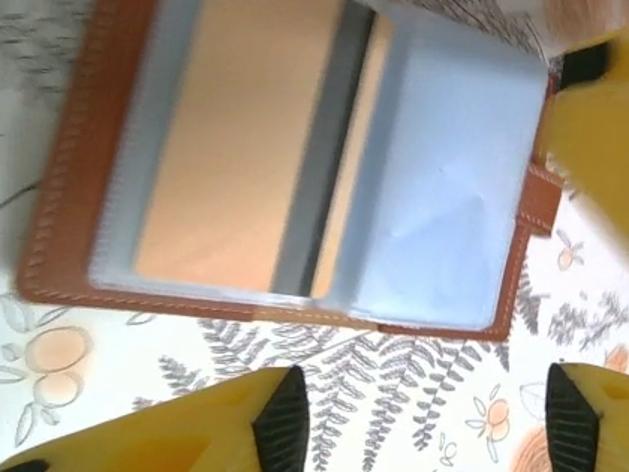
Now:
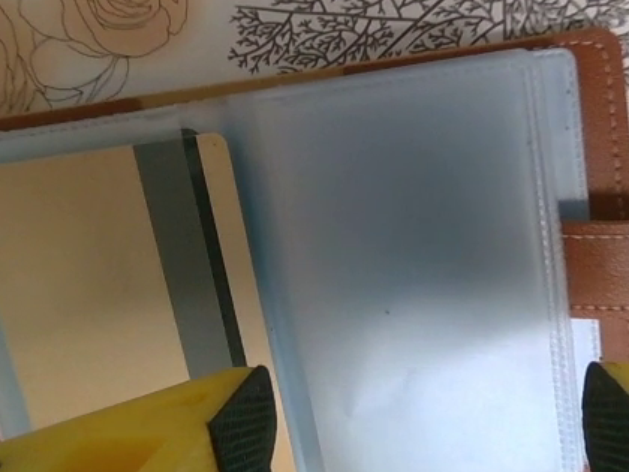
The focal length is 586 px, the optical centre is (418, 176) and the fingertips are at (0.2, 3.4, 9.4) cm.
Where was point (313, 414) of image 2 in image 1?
[369, 226]
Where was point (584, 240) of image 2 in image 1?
[533, 174]
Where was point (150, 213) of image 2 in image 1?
[327, 49]
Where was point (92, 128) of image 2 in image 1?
out of view
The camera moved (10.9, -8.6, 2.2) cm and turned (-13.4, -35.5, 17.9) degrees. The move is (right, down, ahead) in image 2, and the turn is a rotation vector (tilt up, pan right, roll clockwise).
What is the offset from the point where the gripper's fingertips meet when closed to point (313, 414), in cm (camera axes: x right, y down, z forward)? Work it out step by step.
Same point in image 1: (369, 226)
Lens distortion: small
Without the rotation = (369, 226) rotated by (13.4, 35.5, -17.9) degrees = (760, 32)
Shift in x = 760 - 313 = 447 px
Pixels from centre = 760 - 418 = 342 px
Depth = (focal length × move right - pixels from centre × move ahead) / shift = (586 × 10.9 - 342 × 2.2) / 447 = (6387.4 - 752.4) / 447 = 5635 / 447 = 12.6 cm
Right of the camera = (x - centre x) × depth / focal length = (313 - 418) × 12.6 / 586 = -2.3 cm
Down from the camera = (y - centre y) × depth / focal length = (414 - 176) × 12.6 / 586 = 5.1 cm
Offset = (right, down, depth) - fingertips = (-2.3, 5.1, 12.6) - (0.2, 3.4, 9.4) = (-2.5, 1.7, 3.2) cm
Between the fingers? no
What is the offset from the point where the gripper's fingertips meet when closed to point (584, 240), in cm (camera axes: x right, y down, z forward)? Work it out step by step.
Same point in image 1: (533, 174)
Lens distortion: small
Without the rotation = (533, 174) rotated by (13.4, 35.5, -17.9) degrees = (1011, -131)
Shift in x = 1011 - 584 = 427 px
Pixels from centre = 1011 - 418 = 593 px
Depth = (focal length × move right - pixels from centre × move ahead) / shift = (586 × 10.9 - 593 × 2.2) / 427 = (6387.4 - 1304.6) / 427 = 5082.8 / 427 = 11.9 cm
Right of the camera = (x - centre x) × depth / focal length = (584 - 418) × 11.9 / 586 = 3.4 cm
Down from the camera = (y - centre y) × depth / focal length = (240 - 176) × 11.9 / 586 = 1.3 cm
Offset = (right, down, depth) - fingertips = (3.4, 1.3, 11.9) - (0.2, 3.4, 9.4) = (3.2, -2.1, 2.5) cm
Between the fingers? no
